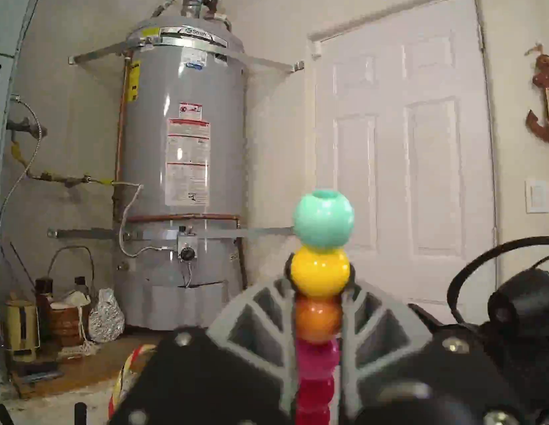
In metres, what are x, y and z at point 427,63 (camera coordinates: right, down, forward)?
(0.617, -0.608, 1.192)

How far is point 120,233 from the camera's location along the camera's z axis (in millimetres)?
1213

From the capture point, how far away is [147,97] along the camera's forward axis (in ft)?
4.692

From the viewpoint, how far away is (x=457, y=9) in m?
1.096

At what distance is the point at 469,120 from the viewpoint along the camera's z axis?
1083 millimetres

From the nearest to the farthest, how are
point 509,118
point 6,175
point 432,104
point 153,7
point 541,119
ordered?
point 541,119 → point 509,118 → point 432,104 → point 6,175 → point 153,7

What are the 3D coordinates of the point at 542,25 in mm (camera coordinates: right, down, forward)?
(924, -654, 869)

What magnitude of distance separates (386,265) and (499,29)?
3.366ft

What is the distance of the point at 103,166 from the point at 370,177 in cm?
136.9

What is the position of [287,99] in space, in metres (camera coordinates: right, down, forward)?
(0.058, -0.595, 1.665)

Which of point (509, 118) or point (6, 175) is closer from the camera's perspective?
point (509, 118)

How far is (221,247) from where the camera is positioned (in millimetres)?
1505

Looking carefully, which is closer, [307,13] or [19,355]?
[19,355]

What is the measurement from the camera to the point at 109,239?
157.5 centimetres

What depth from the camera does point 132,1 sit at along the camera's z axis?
179.7 centimetres

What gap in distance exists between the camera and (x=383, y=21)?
1328 mm

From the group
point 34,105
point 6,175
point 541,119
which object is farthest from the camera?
point 34,105

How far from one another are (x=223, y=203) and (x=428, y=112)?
993 mm

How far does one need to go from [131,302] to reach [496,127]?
1612 millimetres

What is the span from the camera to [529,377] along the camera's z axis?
5.73 inches

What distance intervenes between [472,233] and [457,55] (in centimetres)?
70.1

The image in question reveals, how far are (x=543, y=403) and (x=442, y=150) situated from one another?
1174 mm

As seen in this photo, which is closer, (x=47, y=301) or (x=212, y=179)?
(x=47, y=301)
